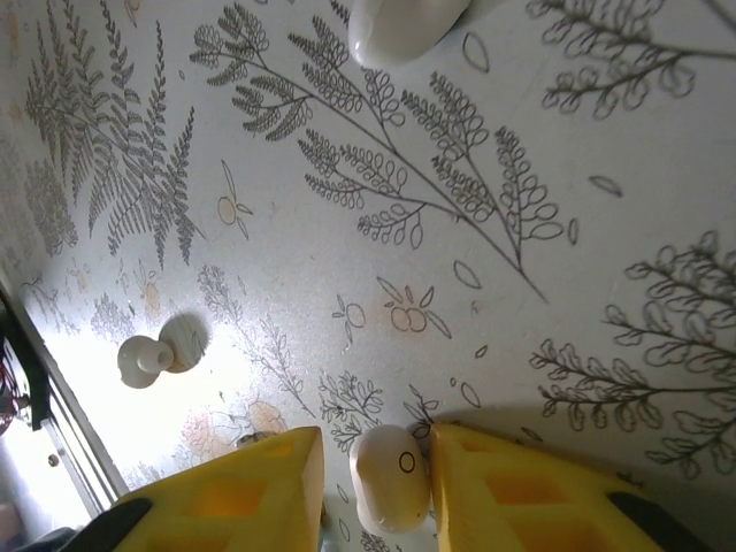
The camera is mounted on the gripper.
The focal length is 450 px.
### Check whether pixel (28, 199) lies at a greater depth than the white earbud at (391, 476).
Yes.

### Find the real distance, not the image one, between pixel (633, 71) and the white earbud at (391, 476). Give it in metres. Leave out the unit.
0.081

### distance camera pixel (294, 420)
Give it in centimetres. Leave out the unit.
12.7

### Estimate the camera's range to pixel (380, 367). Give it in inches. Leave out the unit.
4.0

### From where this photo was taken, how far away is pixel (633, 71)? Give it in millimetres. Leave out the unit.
59

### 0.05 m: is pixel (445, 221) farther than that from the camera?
Yes.

